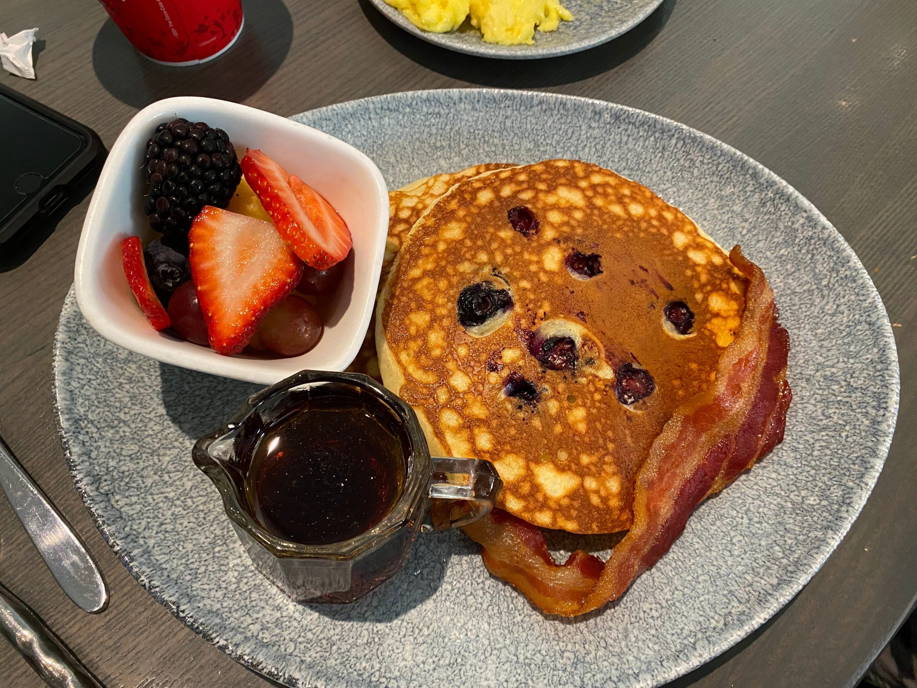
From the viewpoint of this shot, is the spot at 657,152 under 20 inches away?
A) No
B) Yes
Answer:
B)
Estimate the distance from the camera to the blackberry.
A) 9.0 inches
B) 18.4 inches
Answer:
A)
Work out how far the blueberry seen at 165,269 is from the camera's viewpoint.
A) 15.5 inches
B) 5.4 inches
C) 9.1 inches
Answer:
C)
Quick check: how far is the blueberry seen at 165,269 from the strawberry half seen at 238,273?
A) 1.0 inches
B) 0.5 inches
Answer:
A)
